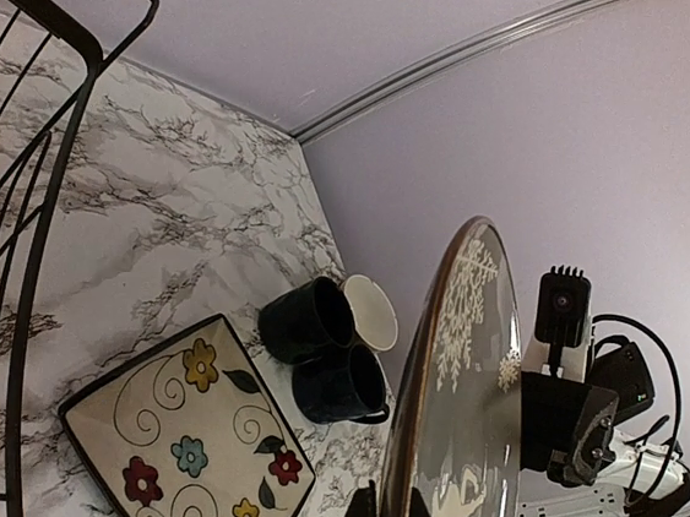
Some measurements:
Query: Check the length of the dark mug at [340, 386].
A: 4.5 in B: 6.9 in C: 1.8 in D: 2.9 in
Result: A: 4.5 in
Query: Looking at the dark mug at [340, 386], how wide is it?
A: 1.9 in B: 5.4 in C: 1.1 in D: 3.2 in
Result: D: 3.2 in
